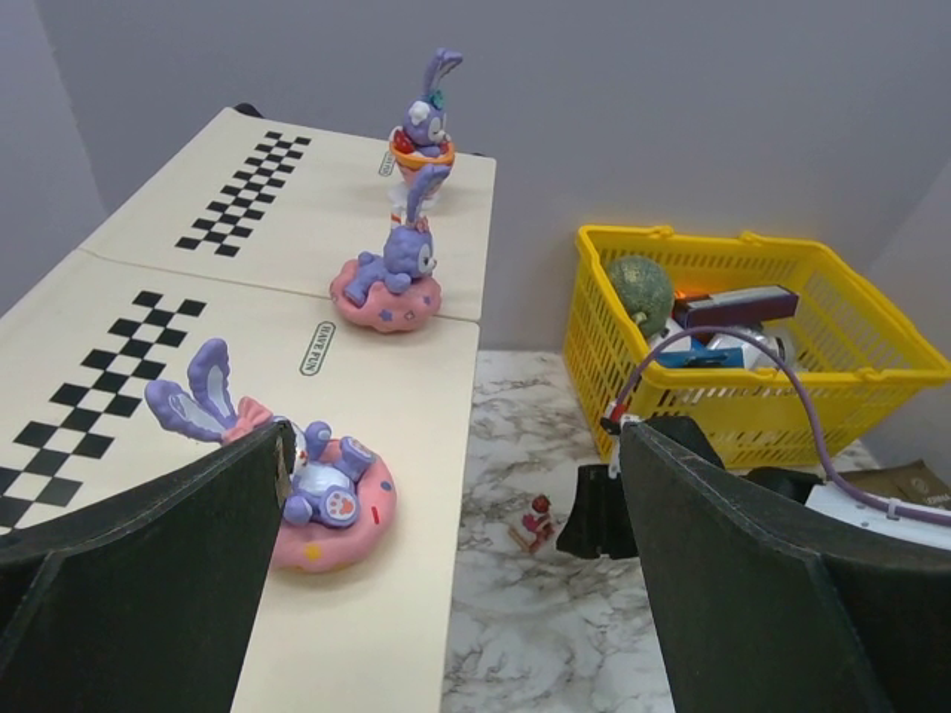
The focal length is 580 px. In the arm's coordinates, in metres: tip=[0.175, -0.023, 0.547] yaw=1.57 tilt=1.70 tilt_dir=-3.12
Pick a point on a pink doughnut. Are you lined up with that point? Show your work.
Pink doughnut: at (315, 548)
Going straight down, the gripper lands at: (413, 623)
Offset right in the image ≈ -0.041 m
Offset up in the image ≈ 0.018 m
Image right, in the arm's axes = (cos(yaw), sin(yaw)) = (cos(1.57), sin(1.57)) = (0.001, 1.000)
Image up, in the arm's axes = (-sin(yaw), cos(yaw)) = (-1.000, 0.001)
Move = offset right · image right + offset up · image up = -0.041 · (0.001, 1.000) + 0.018 · (-1.000, 0.001) = (-0.018, -0.041) m
New position = tip + move = (0.175, -0.023) + (-0.018, -0.041) = (0.157, -0.064) m
Distance to move = √((-0.018)² + (-0.041)²) = 0.045 m
Lined up (within 0.02 m)? 0.045 ≥ 0.02, so no
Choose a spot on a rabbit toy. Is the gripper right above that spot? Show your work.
Rabbit toy: at (202, 415)
Going straight down, the gripper lands at: (413, 623)
Offset right in the image ≈ -0.084 m
Offset up in the image ≈ 0.043 m
Image right, in the arm's axes = (cos(yaw), sin(yaw)) = (cos(1.57), sin(1.57)) = (0.001, 1.000)
Image up, in the arm's axes = (-sin(yaw), cos(yaw)) = (-1.000, 0.001)
Move = offset right · image right + offset up · image up = -0.084 · (0.001, 1.000) + 0.043 · (-1.000, 0.001) = (-0.043, -0.084) m
New position = tip + move = (0.175, -0.023) + (-0.043, -0.084) = (0.132, -0.107) m
Distance to move = √((-0.043)² + (-0.084)²) = 0.094 m
Lined up (within 0.02 m)? 0.094 ≥ 0.02, so no
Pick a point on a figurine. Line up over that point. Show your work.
Figurine: at (388, 293)
Going straight down, the gripper lands at: (413, 623)
Offset right in the image ≈ -0.030 m
Offset up in the image ≈ 0.165 m
Image right, in the arm's axes = (cos(yaw), sin(yaw)) = (cos(1.57), sin(1.57)) = (0.001, 1.000)
Image up, in the arm's axes = (-sin(yaw), cos(yaw)) = (-1.000, 0.001)
Move = offset right · image right + offset up · image up = -0.030 · (0.001, 1.000) + 0.165 · (-1.000, 0.001) = (-0.165, -0.030) m
New position = tip + move = (0.175, -0.023) + (-0.165, -0.030) = (0.010, -0.053) m
Distance to move = √((-0.165)² + (-0.030)²) = 0.168 m
Lined up before the move (within 0.02 m)? 0.168 ≥ 0.02, so no
